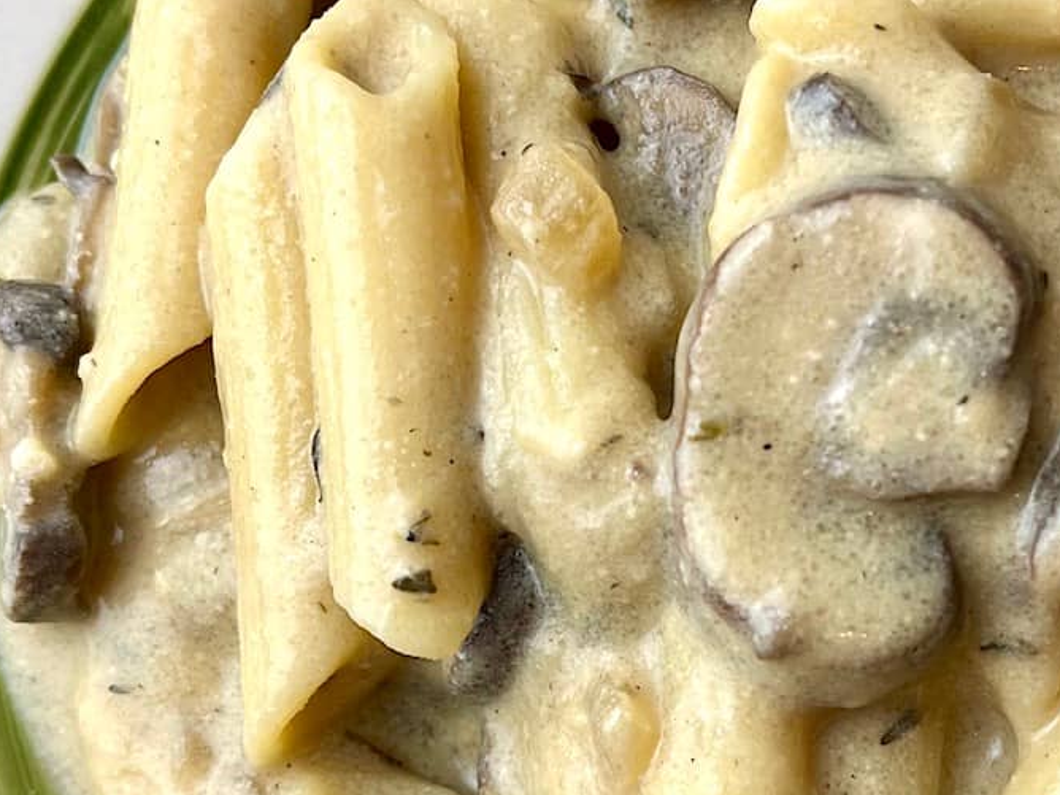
In the real scene, the ridged penne tube located at (x=392, y=313) and the sliced mushroom cap located at (x=832, y=449) are separated by four centimetres, point to point.
The estimated distance from pixel (x=24, y=464) to pixel (x=167, y=259) is two centimetres.
From the lens, the ridged penne tube located at (x=392, y=313) is about twenty-five centimetres away.
The estimated depth of the sliced mushroom cap located at (x=832, y=449) from the camera is twenty-four centimetres.
The distance between the lens and pixel (x=24, y=464) is twenty-eight centimetres.
Pixel (x=998, y=402) lies at roughly twenty-four centimetres from the camera.
